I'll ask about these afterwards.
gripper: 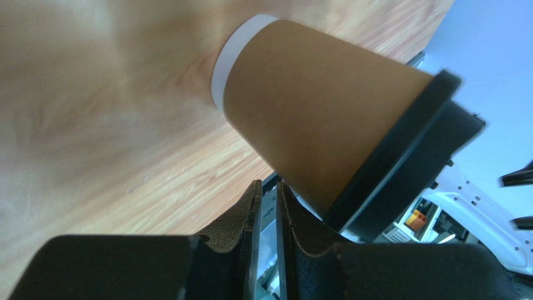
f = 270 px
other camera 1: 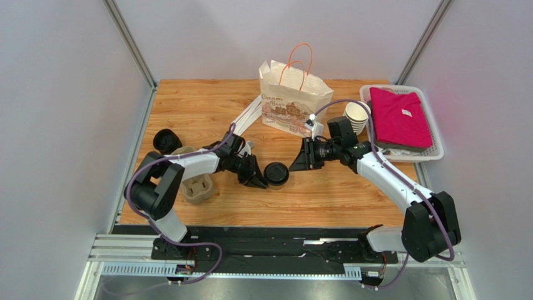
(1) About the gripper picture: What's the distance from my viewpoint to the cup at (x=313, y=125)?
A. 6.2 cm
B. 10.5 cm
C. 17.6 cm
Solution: B
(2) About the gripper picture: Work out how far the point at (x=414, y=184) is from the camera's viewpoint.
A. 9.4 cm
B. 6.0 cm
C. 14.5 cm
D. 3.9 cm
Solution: A
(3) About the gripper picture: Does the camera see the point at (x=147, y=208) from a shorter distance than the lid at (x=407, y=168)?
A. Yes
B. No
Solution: B
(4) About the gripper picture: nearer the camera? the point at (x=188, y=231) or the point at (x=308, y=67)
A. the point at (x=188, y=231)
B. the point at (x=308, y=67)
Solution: B
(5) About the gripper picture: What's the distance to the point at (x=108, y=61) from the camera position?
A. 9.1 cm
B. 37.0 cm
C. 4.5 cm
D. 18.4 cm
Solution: A
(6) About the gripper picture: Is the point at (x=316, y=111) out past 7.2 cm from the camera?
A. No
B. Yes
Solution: B
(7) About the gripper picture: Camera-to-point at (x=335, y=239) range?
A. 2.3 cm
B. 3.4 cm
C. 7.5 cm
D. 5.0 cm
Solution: C
